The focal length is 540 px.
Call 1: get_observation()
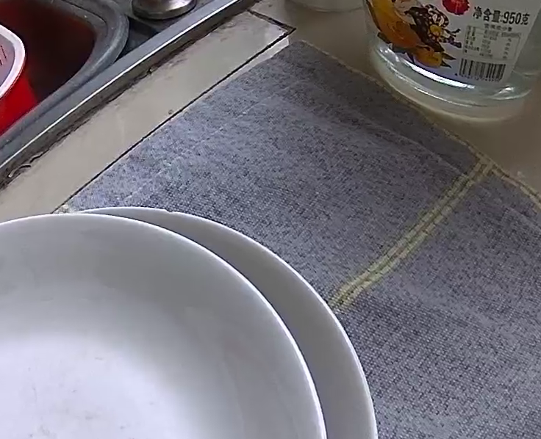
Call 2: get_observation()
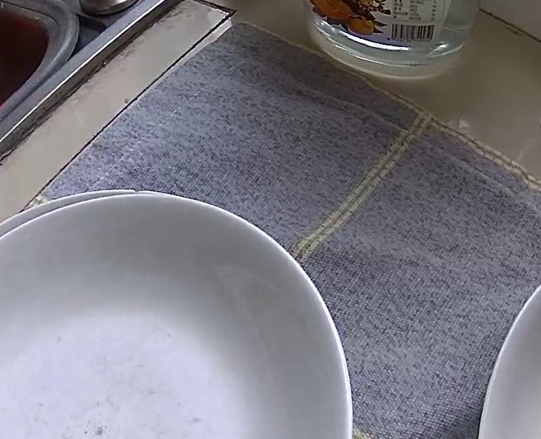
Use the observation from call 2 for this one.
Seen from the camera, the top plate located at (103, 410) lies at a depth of 154 mm.
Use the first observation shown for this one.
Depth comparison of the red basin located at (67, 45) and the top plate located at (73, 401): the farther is the red basin.
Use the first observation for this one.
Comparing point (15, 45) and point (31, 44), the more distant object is point (31, 44).
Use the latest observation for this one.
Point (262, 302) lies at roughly 149 mm from the camera.
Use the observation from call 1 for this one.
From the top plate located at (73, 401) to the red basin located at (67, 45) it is 273 mm.
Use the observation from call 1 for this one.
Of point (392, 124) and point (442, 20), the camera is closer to point (442, 20).
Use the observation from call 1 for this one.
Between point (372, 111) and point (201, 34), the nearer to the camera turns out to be point (372, 111).
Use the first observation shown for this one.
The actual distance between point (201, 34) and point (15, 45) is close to 117 mm.
